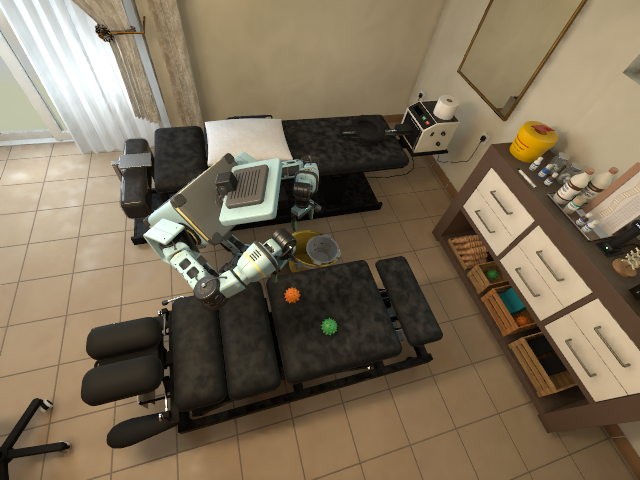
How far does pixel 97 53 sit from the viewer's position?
2.273 m

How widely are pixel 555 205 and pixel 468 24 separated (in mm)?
1699

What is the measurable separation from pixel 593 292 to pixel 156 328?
6.689 feet

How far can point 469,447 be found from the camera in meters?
1.848

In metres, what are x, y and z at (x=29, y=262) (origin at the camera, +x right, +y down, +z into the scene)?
(-1.945, 0.151, 2.164)

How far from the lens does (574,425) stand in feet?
5.787

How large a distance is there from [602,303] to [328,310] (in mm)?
1297

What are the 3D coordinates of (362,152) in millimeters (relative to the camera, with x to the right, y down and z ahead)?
(296, -609, 2249)

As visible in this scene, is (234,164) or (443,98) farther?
(443,98)

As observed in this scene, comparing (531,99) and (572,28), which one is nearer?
(572,28)

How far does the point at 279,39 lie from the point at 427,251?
2.088 metres

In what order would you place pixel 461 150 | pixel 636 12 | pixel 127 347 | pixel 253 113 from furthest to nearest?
1. pixel 253 113
2. pixel 461 150
3. pixel 636 12
4. pixel 127 347

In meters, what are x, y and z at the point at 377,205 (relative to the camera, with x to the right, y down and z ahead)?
(0.492, -0.295, 2.768)

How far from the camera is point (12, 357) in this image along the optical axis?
72.02 inches

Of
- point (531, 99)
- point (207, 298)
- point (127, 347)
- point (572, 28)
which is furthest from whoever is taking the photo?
point (531, 99)

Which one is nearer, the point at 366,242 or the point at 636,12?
the point at 636,12

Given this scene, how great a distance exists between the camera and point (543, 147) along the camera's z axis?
183.0 centimetres

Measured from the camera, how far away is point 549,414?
190.7 centimetres

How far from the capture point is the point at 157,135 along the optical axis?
83.20 inches

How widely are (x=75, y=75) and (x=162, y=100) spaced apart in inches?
22.54

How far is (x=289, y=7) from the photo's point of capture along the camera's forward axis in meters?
2.439

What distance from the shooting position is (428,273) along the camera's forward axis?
2505 mm

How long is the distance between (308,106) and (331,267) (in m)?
2.037
